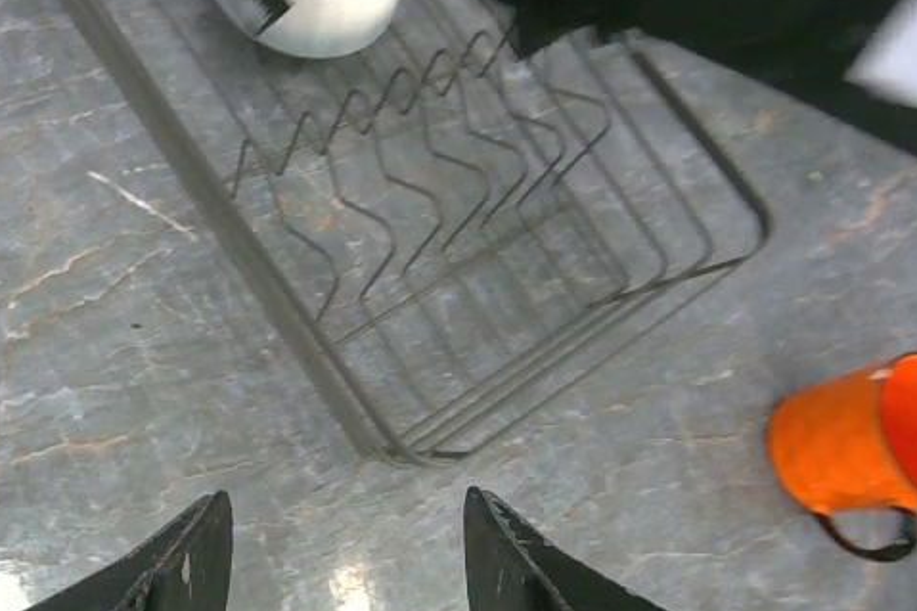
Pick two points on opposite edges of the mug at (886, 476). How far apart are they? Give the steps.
True size ≈ 10.4 cm
Opposite edges: (848, 374), (913, 546)
Size in pixels = √((913 − 848)² + (546 − 374)²) = 184 px
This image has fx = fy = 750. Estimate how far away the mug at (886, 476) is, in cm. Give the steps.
Depth = focal length × true size / size in pixels = 750 × 10.4 / 184 = 42.4 cm
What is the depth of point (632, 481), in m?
0.46
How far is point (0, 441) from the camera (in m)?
0.37
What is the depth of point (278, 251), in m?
0.43
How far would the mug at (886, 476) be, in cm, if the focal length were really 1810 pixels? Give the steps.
Depth = focal length × true size / size in pixels = 1810 × 10.4 / 184 = 102.3 cm
